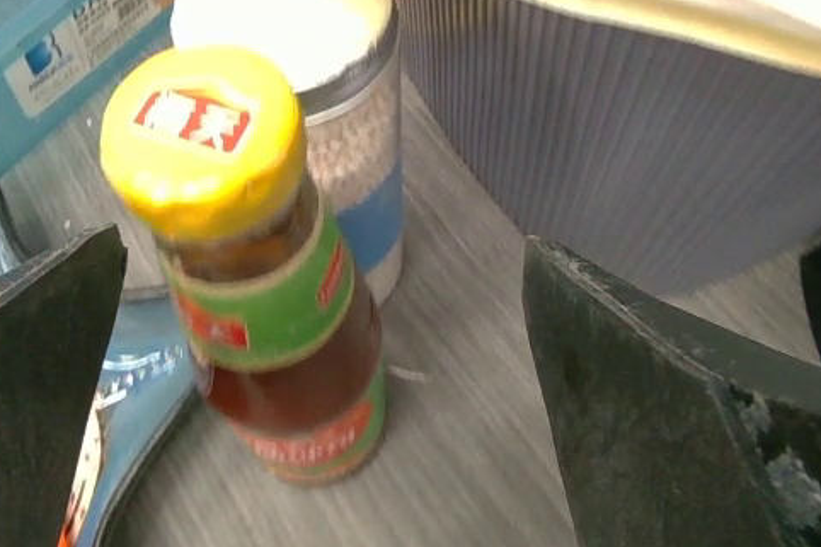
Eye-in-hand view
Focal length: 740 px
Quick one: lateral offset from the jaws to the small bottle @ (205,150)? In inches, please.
Left: 0.6 inches

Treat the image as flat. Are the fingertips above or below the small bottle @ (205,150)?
Below

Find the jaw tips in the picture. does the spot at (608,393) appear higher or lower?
Lower

